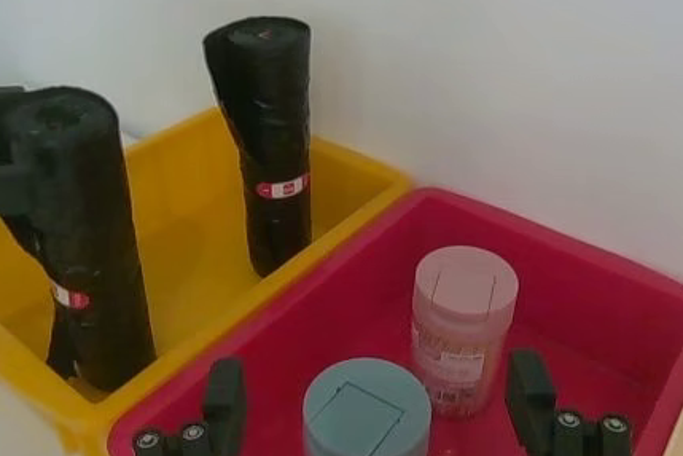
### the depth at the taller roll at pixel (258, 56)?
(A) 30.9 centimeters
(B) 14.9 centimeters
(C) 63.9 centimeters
A

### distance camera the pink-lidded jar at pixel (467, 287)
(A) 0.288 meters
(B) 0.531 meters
A

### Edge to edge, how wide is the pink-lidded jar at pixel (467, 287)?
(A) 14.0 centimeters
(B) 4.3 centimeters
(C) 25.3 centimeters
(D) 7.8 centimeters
B

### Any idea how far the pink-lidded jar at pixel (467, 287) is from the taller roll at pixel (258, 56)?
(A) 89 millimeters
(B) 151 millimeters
B

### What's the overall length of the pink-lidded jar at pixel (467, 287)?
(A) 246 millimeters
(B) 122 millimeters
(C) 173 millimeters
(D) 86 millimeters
D

